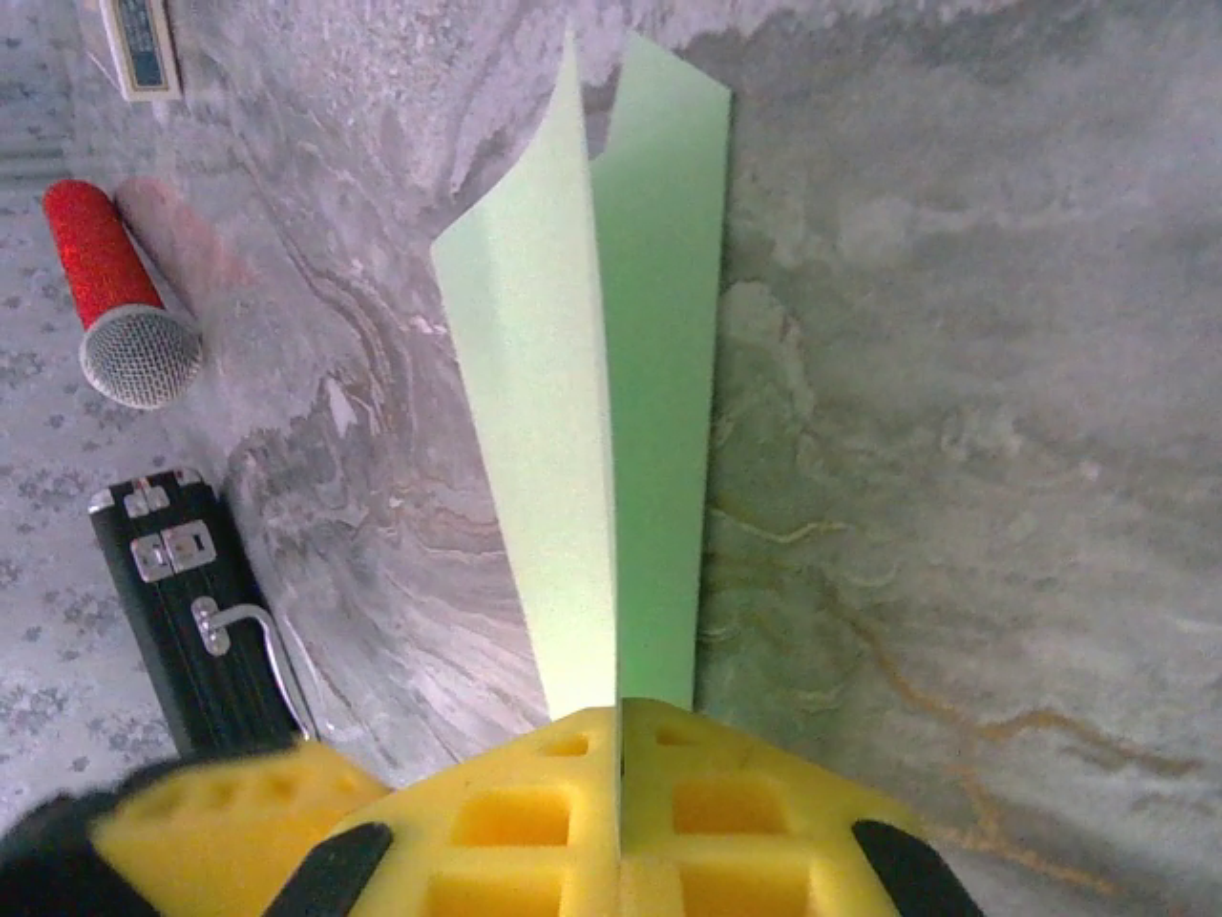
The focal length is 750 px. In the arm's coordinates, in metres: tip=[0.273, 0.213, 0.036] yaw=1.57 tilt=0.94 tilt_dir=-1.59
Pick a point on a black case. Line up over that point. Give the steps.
Black case: pixel (210, 640)
Spot straight below the gripper: (743, 672)
Error right in the picture ≈ -0.379 m
Error up in the picture ≈ -0.205 m, after correcting for the viewing angle (in raw pixels, the point is above the landing spot)
Picture right, in the arm's axes = (cos(yaw), sin(yaw)) = (cos(1.57), sin(1.57)) = (0.001, 1.000)
Picture up, in the arm's axes = (-sin(yaw), cos(yaw)) = (-1.000, 0.001)
Move = error right × picture right + error up × picture up = -0.379 × (0.001, 1.000) + (-0.205) × (-1.000, 0.001) = (0.205, -0.379) m
New position = tip + move = (0.273, 0.213) + (0.205, -0.379) = (0.478, -0.166) m
Length of the move = √(0.205² + (-0.379)²) = 0.431 m
Lined up already (within 0.02 m)? 0.431 ≥ 0.02, so no
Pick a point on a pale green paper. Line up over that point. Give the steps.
Pale green paper: pixel (516, 262)
Spot straight below the gripper: (743, 672)
Error right in the picture ≈ -0.050 m
Error up in the picture ≈ 0.051 m
Picture right, in the arm's axes = (cos(yaw), sin(yaw)) = (cos(1.57), sin(1.57)) = (0.001, 1.000)
Picture up, in the arm's axes = (-sin(yaw), cos(yaw)) = (-1.000, 0.001)
Move = error right × picture right + error up × picture up = -0.050 × (0.001, 1.000) + 0.051 × (-1.000, 0.001) = (-0.051, -0.050) m
New position = tip + move = (0.273, 0.213) + (-0.051, -0.050) = (0.222, 0.163) m
Length of the move = √((-0.051)² + (-0.050)²) = 0.071 m
Lined up already (within 0.02 m)? 0.071 ≥ 0.02, so no
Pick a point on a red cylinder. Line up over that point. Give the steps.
Red cylinder: pixel (107, 277)
Spot straight below the gripper: (743, 672)
Error right in the picture ≈ -0.424 m
Error up in the picture ≈ 0.003 m
Picture right, in the arm's axes = (cos(yaw), sin(yaw)) = (cos(1.57), sin(1.57)) = (0.001, 1.000)
Picture up, in the arm's axes = (-sin(yaw), cos(yaw)) = (-1.000, 0.001)
Move = error right × picture right + error up × picture up = -0.424 × (0.001, 1.000) + 0.003 × (-1.000, 0.001) = (-0.003, -0.424) m
New position = tip + move = (0.273, 0.213) + (-0.003, -0.424) = (0.270, -0.211) m
Length of the move = √((-0.003)² + (-0.424)²) = 0.424 m
Lined up already (within 0.02 m)? 0.424 ≥ 0.02, so no
